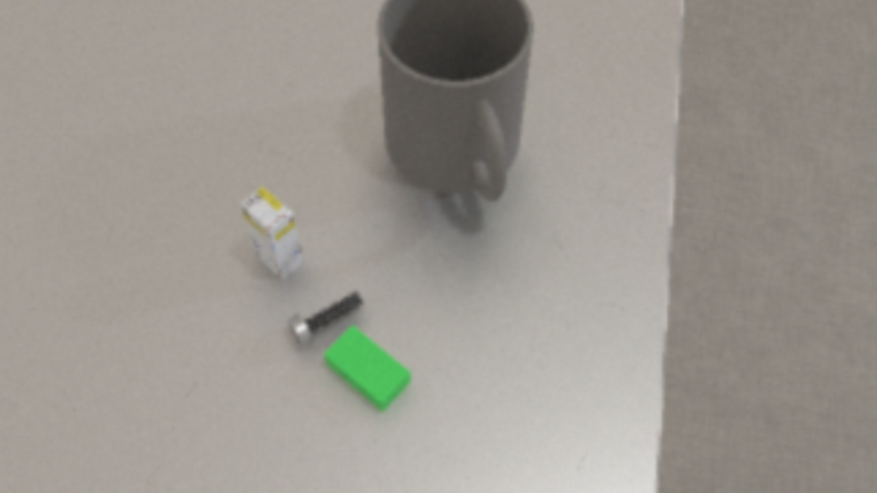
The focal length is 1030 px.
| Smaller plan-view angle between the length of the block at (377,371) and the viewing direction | 50 degrees |
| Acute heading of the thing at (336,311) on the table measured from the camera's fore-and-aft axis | 57 degrees |
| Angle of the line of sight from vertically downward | 29 degrees |
